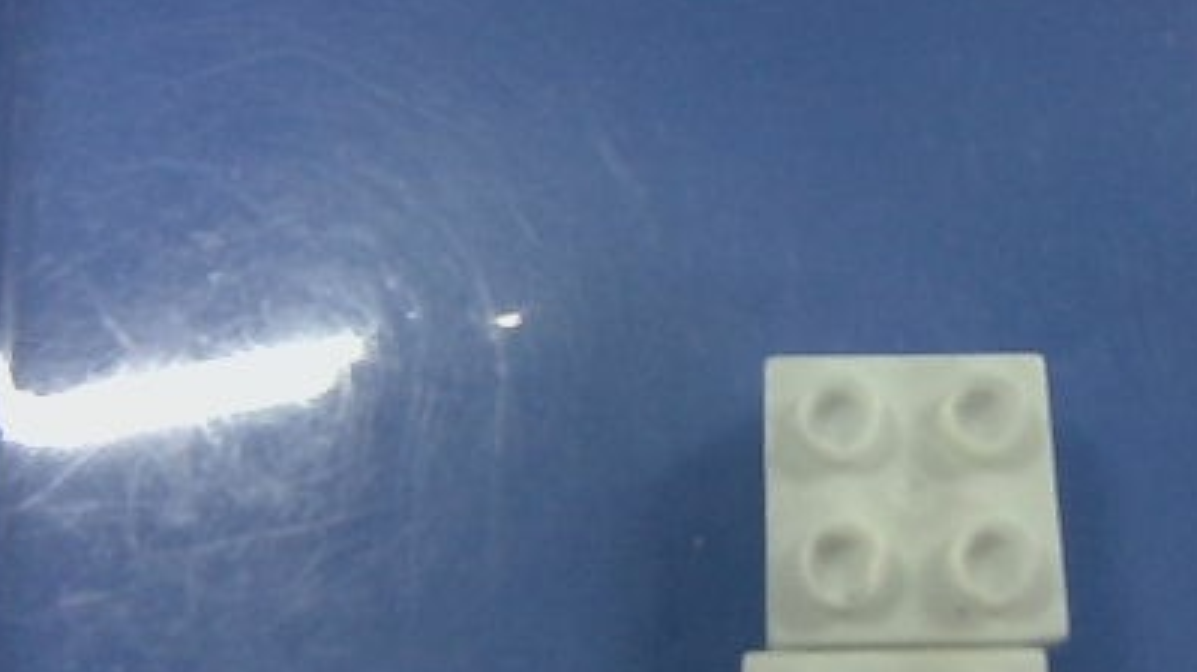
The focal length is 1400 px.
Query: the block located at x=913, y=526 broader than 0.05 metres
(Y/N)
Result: N
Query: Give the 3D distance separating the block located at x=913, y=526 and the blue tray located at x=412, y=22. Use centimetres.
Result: approx 10.3 centimetres
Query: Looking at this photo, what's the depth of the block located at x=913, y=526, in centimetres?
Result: Approximately 15.1 centimetres.
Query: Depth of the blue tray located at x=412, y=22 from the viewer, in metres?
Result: 0.196 metres or so.
